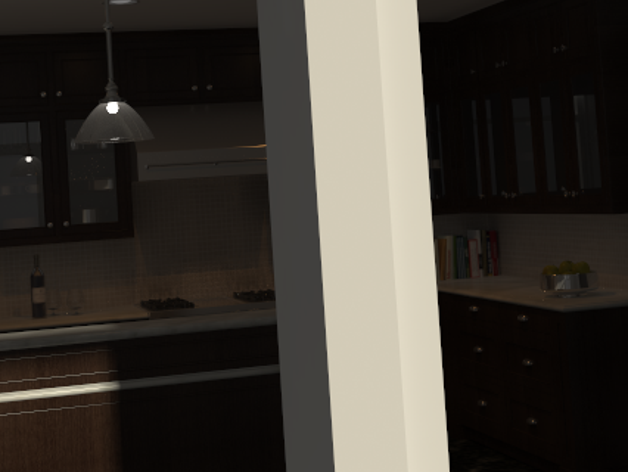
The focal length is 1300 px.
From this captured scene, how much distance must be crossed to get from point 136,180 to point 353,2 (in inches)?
263

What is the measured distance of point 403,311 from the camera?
3.85 ft

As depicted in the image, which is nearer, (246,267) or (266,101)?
(266,101)

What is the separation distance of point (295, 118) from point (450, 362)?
7.04 meters

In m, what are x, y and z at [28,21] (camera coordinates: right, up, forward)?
(-1.58, 1.19, 7.14)

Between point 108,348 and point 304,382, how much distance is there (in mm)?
3806

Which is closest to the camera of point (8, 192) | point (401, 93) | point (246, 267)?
point (401, 93)

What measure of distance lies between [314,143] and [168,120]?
6848mm

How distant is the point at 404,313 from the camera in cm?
117

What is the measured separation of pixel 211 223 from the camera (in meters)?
8.33

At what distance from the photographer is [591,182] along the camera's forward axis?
6.76 metres

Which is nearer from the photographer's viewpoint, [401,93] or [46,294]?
[401,93]

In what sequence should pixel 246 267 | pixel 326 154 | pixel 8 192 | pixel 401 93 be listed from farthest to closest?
pixel 246 267
pixel 8 192
pixel 401 93
pixel 326 154

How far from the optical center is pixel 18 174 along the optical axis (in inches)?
304

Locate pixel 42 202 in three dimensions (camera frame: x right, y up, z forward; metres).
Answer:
(-1.62, 0.20, 7.75)

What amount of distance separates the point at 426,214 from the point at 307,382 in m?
0.18

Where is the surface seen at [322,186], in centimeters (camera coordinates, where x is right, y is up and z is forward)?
(1, 4, 108)

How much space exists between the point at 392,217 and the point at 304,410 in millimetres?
187

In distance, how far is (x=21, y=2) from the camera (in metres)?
6.44

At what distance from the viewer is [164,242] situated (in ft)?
27.1

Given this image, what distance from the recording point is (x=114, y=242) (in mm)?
8163

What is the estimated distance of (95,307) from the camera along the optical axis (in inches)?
321

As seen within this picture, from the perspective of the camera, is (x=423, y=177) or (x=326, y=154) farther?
(x=423, y=177)
